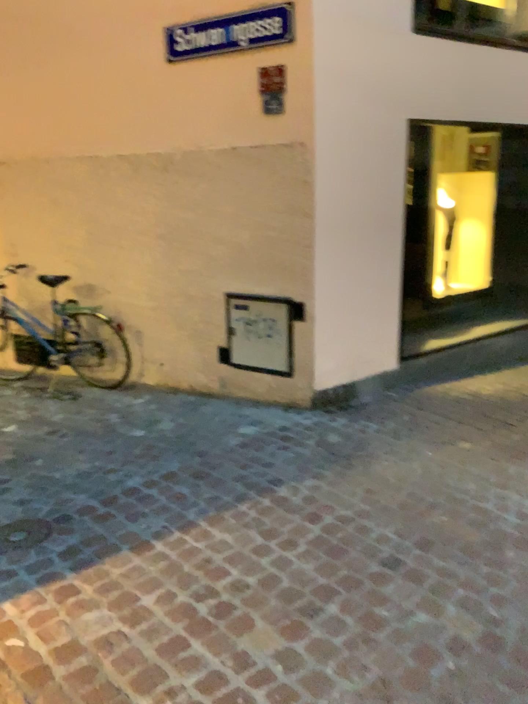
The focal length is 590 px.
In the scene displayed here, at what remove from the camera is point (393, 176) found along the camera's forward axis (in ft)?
12.8

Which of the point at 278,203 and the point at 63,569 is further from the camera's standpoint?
the point at 278,203

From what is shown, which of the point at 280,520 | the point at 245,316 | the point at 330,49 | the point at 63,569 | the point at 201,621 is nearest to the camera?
the point at 201,621

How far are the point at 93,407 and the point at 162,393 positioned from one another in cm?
52

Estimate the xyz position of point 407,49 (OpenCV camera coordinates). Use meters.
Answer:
(0.91, -1.86, 3.71)

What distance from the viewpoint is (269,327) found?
156 inches

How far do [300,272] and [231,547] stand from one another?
1888 mm

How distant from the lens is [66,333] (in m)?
4.75

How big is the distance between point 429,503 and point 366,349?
151cm

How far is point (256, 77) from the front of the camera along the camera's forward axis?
3.57 meters

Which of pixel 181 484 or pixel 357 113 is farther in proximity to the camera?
pixel 357 113

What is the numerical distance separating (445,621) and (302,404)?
209 cm

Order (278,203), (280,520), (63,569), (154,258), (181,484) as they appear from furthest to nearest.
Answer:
1. (154,258)
2. (278,203)
3. (181,484)
4. (280,520)
5. (63,569)

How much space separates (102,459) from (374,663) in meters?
2.00

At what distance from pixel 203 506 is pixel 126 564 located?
520mm

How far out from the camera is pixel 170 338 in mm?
4453

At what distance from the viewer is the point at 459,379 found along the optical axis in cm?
448

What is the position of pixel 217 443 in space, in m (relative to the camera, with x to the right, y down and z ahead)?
(-0.27, 0.58, 3.45)

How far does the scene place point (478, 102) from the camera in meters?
4.16

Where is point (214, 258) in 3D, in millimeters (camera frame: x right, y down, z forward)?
(-334, -592, 4062)

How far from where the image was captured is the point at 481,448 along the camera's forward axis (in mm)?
3361

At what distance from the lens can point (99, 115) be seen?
430 cm

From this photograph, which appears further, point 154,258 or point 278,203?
point 154,258
